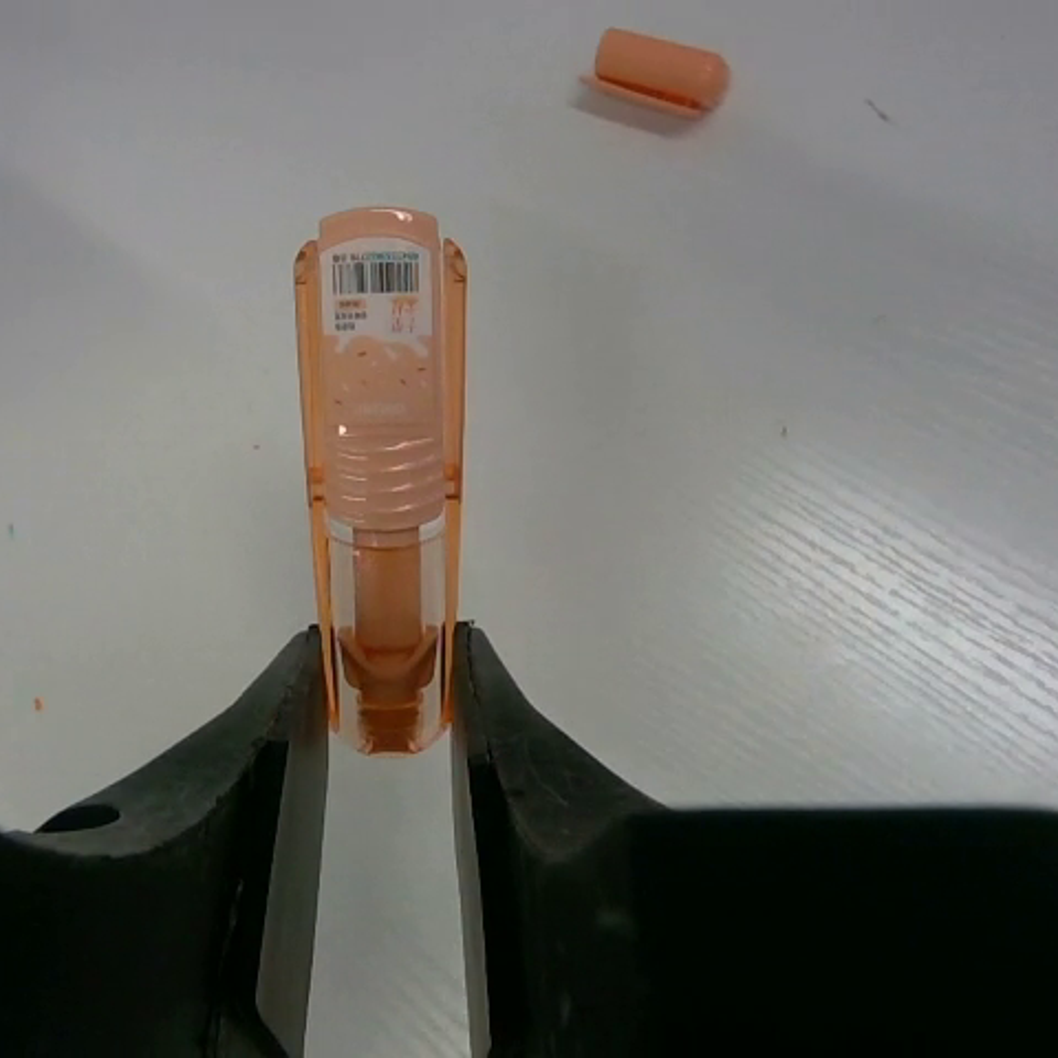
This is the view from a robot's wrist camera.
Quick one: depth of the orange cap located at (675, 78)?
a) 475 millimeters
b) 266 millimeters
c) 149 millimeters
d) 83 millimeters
b) 266 millimeters
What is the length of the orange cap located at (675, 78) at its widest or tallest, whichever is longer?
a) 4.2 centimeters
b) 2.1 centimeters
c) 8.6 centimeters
a) 4.2 centimeters
